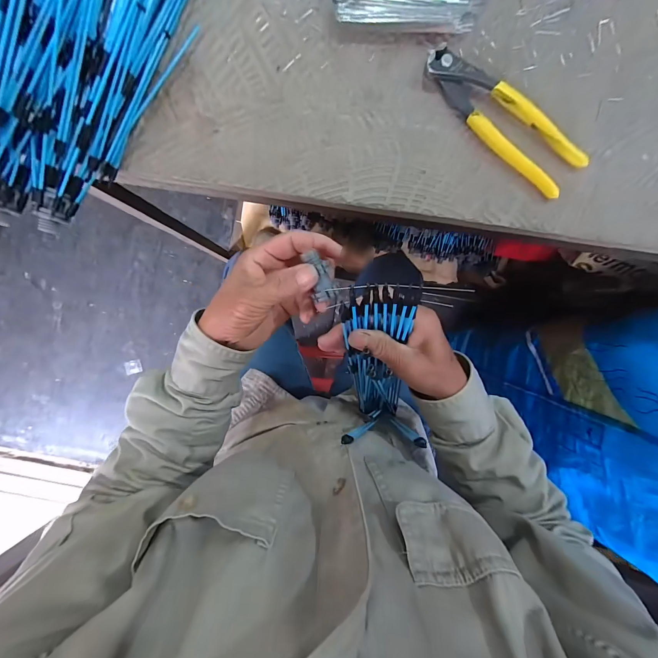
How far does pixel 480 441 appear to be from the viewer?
282mm

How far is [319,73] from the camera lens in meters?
0.28

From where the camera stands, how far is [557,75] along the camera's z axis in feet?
0.91

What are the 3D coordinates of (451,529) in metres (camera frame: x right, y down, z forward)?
(0.081, 0.133, 0.202)

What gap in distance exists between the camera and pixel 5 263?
1.03 meters

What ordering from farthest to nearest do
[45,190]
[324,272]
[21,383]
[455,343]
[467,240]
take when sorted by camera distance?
[21,383], [455,343], [467,240], [45,190], [324,272]

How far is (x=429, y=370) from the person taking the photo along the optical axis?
24.7 centimetres

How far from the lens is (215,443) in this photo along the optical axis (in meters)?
0.31

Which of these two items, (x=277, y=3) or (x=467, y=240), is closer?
(x=277, y=3)

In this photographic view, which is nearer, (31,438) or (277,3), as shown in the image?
(277,3)

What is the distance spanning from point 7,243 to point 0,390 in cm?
50.1

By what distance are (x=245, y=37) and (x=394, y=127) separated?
16.4 centimetres

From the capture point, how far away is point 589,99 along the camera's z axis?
0.28m

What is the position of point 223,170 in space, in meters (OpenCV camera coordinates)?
(-0.100, -0.150, 0.287)

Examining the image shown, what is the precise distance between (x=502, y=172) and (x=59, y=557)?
43.1 cm

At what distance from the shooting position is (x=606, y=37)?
27.3 cm

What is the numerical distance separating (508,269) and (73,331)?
4.625ft

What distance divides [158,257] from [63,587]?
1.07 m

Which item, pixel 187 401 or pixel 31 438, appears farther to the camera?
pixel 31 438

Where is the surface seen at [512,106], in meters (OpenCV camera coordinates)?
(0.165, -0.201, 0.273)

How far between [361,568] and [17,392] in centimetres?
142.6

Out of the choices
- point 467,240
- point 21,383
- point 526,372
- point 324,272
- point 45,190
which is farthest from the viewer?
point 21,383

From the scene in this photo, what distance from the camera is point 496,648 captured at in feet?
0.49
